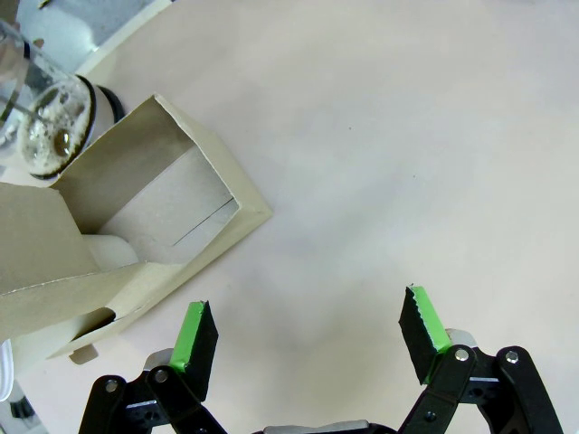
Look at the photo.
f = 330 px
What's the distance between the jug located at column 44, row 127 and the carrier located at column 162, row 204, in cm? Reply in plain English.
A string stretched from the jug located at column 44, row 127 to the carrier located at column 162, row 204 would measure 11.6 centimeters.
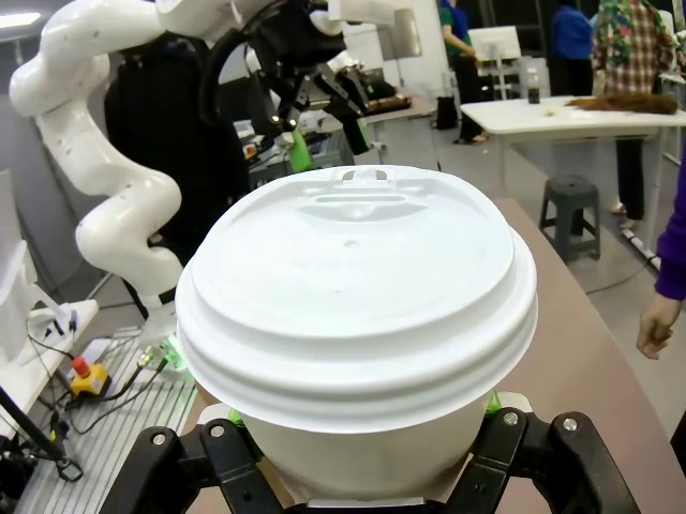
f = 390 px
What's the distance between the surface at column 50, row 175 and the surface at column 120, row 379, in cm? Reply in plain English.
A string stretched from the surface at column 50, row 175 to the surface at column 120, row 379 would measure 323.3 centimeters.
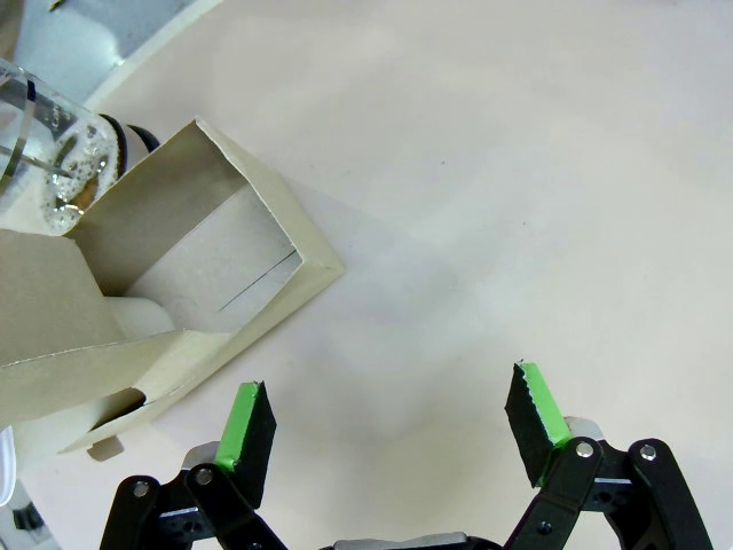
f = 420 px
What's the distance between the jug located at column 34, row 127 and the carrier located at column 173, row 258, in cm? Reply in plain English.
A string stretched from the jug located at column 34, row 127 to the carrier located at column 173, row 258 would measure 13.1 centimeters.
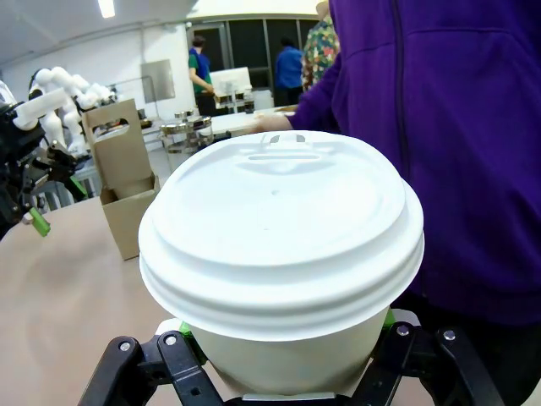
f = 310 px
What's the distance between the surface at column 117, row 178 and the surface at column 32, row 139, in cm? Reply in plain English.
A string stretched from the surface at column 117, row 178 to the surface at column 32, row 139 would measure 17.7 centimeters.
